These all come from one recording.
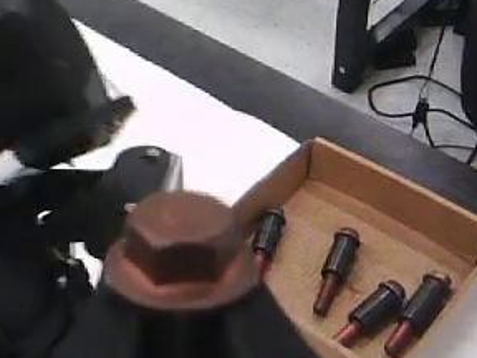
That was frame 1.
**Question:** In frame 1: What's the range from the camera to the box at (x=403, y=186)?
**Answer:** The estimated depth of the box at (x=403, y=186) from the camera is 640mm.

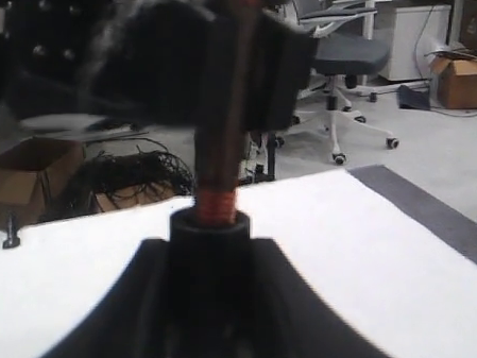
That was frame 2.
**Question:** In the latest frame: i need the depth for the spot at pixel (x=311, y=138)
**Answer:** The range from the camera to the spot at pixel (x=311, y=138) is 2912mm.

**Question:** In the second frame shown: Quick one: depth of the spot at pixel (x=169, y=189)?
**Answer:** Relative to the camera, the spot at pixel (x=169, y=189) sits at a depth of 2015mm.

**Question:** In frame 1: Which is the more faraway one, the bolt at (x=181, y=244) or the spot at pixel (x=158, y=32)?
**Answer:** Of the two, the bolt at (x=181, y=244) and the spot at pixel (x=158, y=32), the farther is the spot at pixel (x=158, y=32).

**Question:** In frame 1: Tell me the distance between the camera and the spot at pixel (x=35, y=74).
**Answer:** Seen from the camera, the spot at pixel (x=35, y=74) lies at a depth of 300mm.

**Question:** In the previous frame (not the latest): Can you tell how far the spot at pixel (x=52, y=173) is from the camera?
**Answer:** From where the picture was taken, the spot at pixel (x=52, y=173) is about 327mm away.

